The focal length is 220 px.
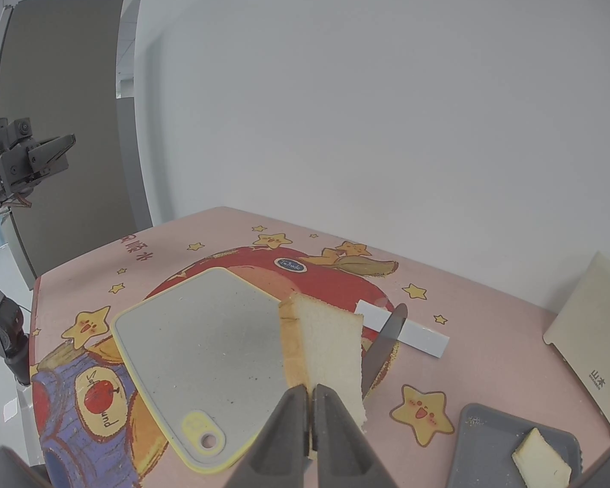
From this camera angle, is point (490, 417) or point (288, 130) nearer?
point (490, 417)

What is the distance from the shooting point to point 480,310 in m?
0.27

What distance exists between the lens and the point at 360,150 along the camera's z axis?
1.399 ft

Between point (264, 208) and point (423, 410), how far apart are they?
0.59 metres

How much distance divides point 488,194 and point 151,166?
139.9 centimetres

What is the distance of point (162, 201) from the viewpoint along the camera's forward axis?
1079 millimetres

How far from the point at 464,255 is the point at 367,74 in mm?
389

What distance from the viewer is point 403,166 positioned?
1.269 ft

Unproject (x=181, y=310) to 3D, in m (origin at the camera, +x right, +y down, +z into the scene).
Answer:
(-0.159, 0.082, 0.256)

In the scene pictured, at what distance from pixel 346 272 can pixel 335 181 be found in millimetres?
224

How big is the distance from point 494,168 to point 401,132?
17.1 centimetres

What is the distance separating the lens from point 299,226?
529 millimetres

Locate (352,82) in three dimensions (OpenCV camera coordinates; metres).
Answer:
(0.089, -0.320, 0.385)

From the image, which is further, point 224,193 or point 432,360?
point 224,193

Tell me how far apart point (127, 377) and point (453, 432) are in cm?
31.5

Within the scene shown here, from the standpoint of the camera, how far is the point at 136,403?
14.1cm

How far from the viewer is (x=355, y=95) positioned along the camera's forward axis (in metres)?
0.39

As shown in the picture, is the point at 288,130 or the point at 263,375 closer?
the point at 263,375

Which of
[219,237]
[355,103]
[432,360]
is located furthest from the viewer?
[219,237]

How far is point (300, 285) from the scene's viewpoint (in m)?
0.32

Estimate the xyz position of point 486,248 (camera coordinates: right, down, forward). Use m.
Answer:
(0.330, -0.001, 0.335)

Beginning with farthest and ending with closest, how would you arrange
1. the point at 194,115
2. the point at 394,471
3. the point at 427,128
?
the point at 194,115 > the point at 427,128 > the point at 394,471

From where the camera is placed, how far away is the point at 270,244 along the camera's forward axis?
44.2 cm
